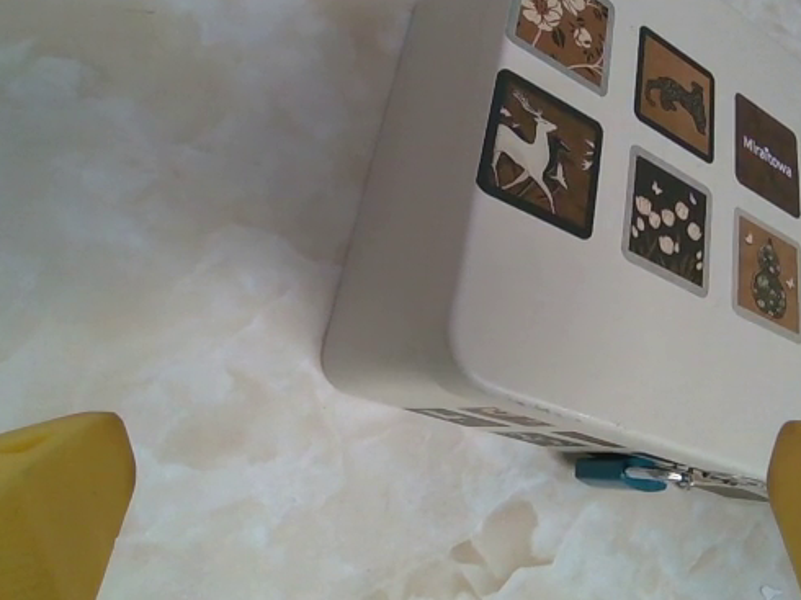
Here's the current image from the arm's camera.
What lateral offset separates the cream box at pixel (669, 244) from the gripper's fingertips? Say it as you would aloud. seven centimetres right
